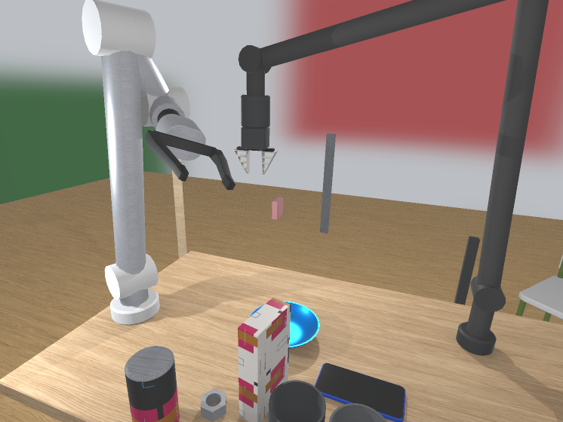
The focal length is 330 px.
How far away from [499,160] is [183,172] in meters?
0.531

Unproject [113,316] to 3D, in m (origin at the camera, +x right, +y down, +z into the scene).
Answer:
(-0.372, 0.233, 0.726)

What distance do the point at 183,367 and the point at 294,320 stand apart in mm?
253

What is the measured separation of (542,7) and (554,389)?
645mm

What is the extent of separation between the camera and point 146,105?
601mm

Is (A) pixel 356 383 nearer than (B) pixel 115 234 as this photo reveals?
Yes

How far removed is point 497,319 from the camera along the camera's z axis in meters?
0.780

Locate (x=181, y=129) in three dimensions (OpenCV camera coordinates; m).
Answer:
(-0.158, -0.130, 0.516)

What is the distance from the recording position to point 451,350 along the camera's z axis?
2.221 feet

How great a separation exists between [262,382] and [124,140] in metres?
0.467

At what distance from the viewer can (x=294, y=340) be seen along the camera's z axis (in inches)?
27.03

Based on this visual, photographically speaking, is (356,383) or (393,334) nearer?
(356,383)

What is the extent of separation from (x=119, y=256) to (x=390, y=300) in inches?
25.73

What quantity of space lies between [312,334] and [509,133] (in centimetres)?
52.2

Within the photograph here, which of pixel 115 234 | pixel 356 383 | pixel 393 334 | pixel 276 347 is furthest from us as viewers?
pixel 393 334

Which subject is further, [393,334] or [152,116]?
[393,334]

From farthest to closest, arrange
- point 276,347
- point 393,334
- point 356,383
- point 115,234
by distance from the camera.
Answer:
1. point 393,334
2. point 115,234
3. point 356,383
4. point 276,347

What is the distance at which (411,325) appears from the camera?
0.747 meters

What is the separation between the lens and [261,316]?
19.48 inches

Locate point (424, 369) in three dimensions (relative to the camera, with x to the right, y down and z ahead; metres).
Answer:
(0.272, 0.303, 0.625)

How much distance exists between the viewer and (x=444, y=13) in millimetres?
543

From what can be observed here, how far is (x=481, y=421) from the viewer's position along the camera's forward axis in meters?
0.525

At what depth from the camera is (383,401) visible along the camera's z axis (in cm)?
54.7
